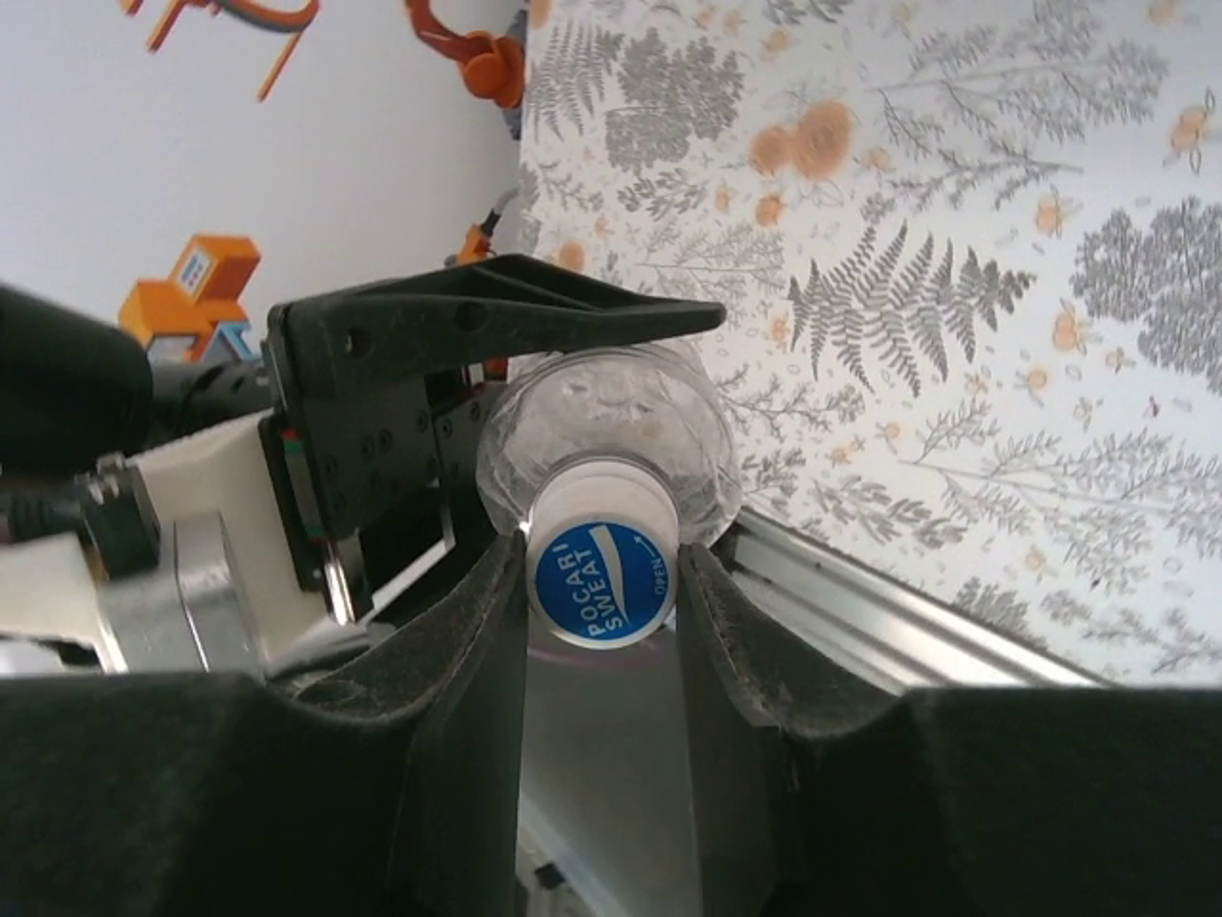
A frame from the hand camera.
[request] At the same range, which of the bottle at pixel (608, 459) or the small cap at pixel (604, 516) would return fewer points to a depth camera?
[reply] the small cap
[request] If you need the longer item, which of the bottle at pixel (608, 459) or the small cap at pixel (604, 516) should you not choose?
[reply] the small cap
